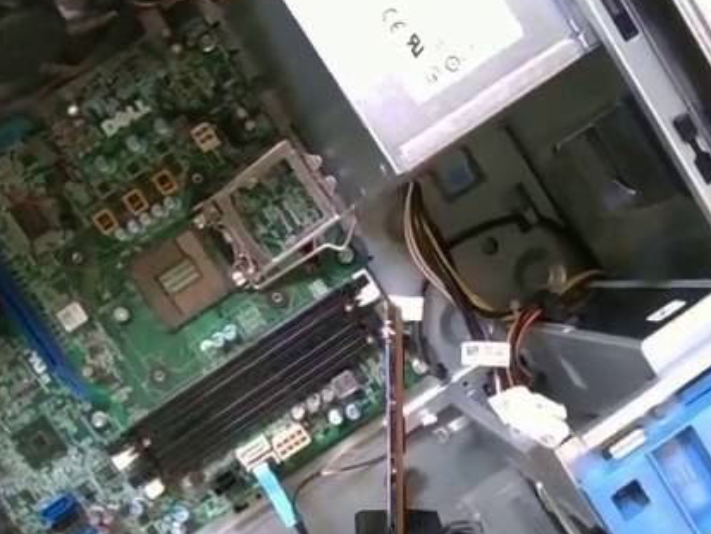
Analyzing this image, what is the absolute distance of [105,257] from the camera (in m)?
0.356

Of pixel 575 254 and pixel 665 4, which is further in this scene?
pixel 575 254

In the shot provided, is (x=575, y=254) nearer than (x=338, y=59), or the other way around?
(x=338, y=59)

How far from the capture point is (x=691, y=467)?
22.8 centimetres

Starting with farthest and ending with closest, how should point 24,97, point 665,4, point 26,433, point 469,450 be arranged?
point 469,450 → point 26,433 → point 24,97 → point 665,4

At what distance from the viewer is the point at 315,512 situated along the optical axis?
1.241 feet

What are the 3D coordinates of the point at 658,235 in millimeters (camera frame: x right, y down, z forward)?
(123, -13, 281)

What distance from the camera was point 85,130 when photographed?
35.5cm

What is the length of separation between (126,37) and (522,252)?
0.232m

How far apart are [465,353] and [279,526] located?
0.475 feet

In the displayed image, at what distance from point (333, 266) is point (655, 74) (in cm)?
18.9

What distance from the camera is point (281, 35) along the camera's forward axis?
0.866ft

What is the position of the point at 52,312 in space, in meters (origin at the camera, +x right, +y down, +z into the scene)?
(-0.159, 0.024, 0.353)

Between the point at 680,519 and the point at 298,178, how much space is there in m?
0.226

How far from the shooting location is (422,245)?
1.203 ft

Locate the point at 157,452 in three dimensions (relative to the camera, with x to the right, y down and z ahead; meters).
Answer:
(-0.104, 0.097, 0.349)

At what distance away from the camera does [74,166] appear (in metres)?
0.355

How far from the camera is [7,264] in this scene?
0.350 meters

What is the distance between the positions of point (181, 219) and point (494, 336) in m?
0.182

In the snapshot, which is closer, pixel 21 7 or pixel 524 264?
pixel 21 7

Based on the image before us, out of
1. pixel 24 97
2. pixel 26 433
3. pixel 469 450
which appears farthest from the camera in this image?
pixel 469 450

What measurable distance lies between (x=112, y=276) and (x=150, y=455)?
96 mm

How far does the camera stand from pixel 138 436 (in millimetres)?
347
